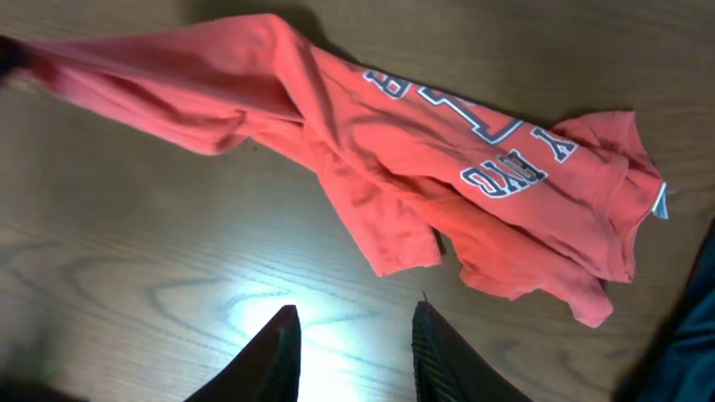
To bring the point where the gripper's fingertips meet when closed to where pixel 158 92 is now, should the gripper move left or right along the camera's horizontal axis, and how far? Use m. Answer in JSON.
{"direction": "left", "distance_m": 0.175}

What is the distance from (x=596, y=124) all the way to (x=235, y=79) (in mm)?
389

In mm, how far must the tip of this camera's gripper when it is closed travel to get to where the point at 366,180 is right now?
308

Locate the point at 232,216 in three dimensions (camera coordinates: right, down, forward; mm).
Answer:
(-148, 21, 442)

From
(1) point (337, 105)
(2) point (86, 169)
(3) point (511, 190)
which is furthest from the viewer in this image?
(2) point (86, 169)

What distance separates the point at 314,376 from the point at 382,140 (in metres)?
0.293

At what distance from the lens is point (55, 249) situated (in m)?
0.460

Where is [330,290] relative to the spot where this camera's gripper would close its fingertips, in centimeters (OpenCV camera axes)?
(-2.9, 7.5, 34.0)

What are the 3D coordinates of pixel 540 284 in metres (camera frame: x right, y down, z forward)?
(0.195, 0.089, 0.377)

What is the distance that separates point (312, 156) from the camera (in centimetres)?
41.6

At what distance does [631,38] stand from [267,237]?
0.479m

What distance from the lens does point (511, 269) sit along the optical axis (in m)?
0.374

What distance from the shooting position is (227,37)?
1.191 ft

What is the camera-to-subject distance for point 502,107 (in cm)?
41.8

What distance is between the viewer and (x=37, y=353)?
46.4 centimetres

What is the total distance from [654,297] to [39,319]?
75.0cm

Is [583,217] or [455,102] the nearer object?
[583,217]

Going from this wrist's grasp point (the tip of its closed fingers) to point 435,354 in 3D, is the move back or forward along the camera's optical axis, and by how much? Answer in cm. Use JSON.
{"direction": "back", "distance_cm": 2.4}

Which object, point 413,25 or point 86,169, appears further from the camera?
point 86,169

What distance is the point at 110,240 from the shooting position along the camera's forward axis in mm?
454

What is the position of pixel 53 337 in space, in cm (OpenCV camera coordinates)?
(-38.7, 17.8, 46.2)

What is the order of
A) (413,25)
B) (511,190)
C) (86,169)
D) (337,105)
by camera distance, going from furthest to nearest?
(86,169)
(413,25)
(337,105)
(511,190)

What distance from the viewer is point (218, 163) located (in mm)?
443

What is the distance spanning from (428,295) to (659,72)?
0.365 m

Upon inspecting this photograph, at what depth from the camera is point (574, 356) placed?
41.5 cm

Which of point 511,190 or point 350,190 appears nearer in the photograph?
point 511,190

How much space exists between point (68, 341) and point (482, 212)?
0.532 metres
